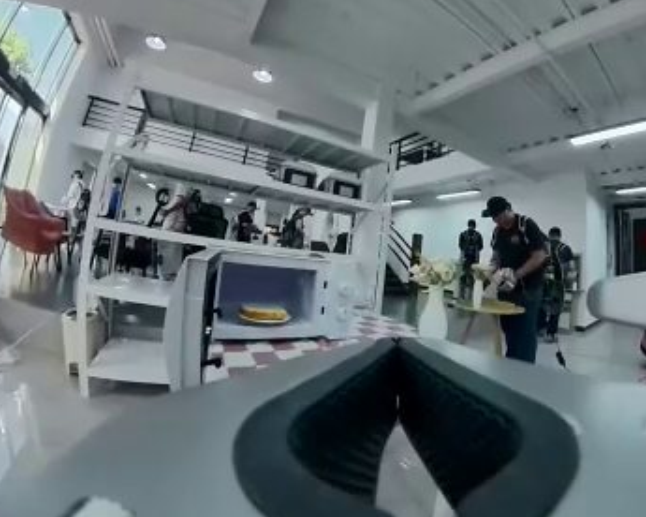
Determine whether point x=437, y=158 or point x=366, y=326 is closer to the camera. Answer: point x=366, y=326
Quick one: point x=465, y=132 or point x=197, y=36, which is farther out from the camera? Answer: point x=465, y=132
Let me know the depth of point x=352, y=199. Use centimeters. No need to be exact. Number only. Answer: 211
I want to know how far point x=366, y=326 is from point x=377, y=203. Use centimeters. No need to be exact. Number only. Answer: 149
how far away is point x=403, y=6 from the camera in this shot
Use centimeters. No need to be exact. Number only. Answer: 154
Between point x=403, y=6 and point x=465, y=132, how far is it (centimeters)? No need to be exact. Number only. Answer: 215
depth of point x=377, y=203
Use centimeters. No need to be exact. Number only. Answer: 238
